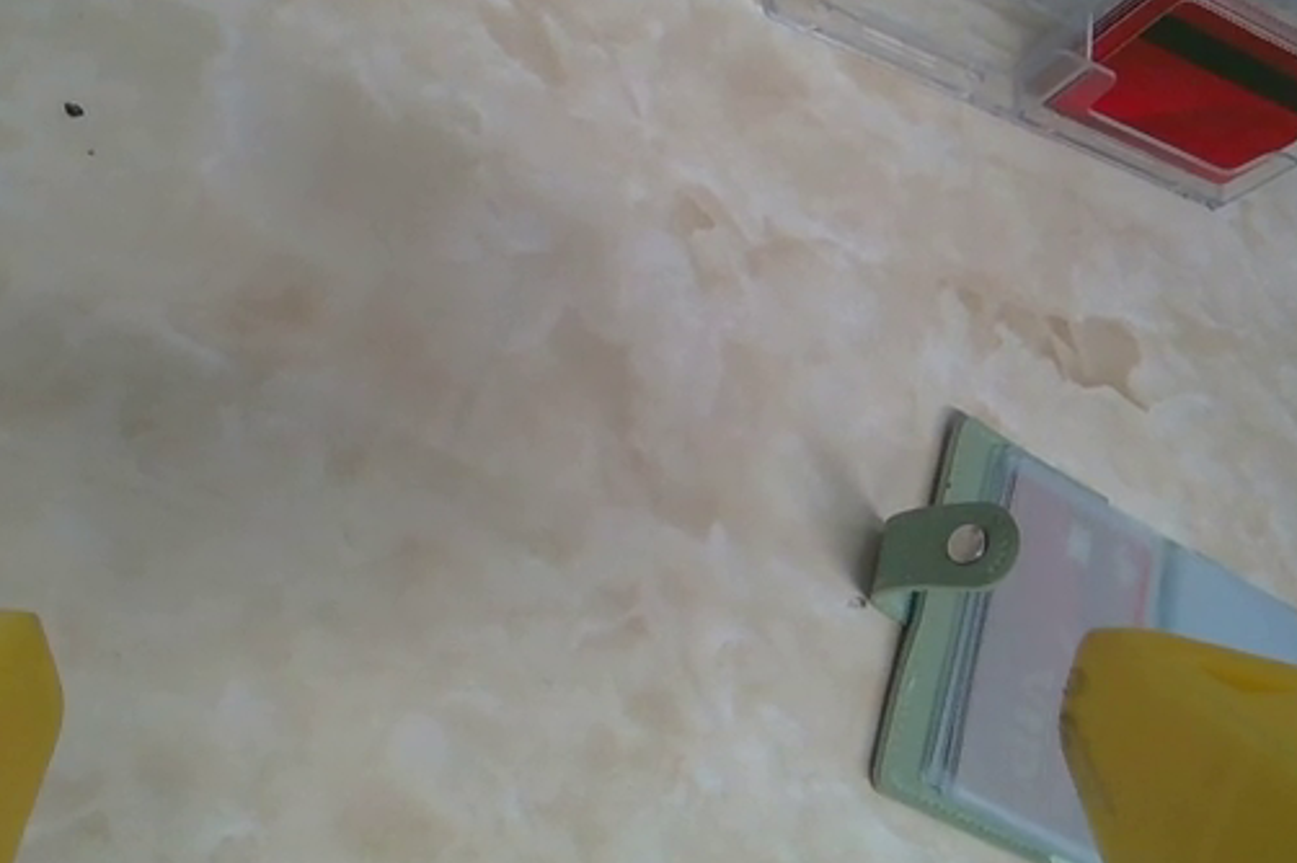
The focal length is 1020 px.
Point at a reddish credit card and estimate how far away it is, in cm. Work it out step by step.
Location: (1218, 86)
Endpoints: (1177, 163), (1251, 9)
Size in the image = √((1251 - 1177)² + (163 - 9)²) = 171 px
Actual size ≈ 5.8 cm
Distance = focal length · actual size / size in the image = 1020 · 5.8 / 171 = 34.6 cm
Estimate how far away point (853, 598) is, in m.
0.262
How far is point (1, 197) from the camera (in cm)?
20.9
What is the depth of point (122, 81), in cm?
22.5
